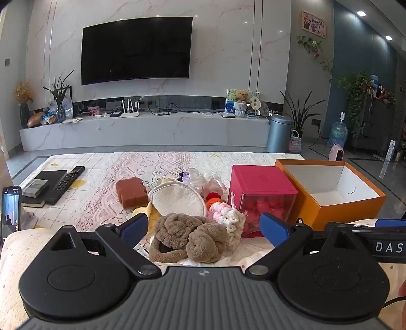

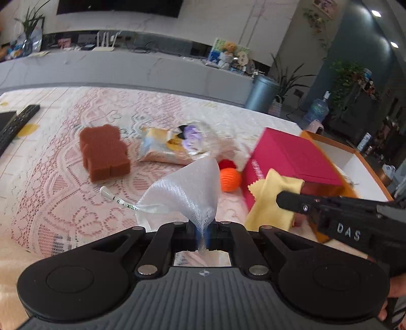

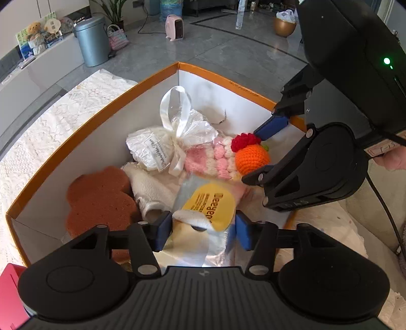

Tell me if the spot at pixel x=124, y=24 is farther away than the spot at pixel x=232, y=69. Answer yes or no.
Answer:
Yes.
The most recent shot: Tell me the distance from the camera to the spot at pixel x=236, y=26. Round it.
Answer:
1.7 m.
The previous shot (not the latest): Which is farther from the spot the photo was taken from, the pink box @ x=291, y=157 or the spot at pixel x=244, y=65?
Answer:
The spot at pixel x=244, y=65.
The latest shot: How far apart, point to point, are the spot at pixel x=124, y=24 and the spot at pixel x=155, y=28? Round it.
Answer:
0.3 m.
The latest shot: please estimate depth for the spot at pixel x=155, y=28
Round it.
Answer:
1.5 m.
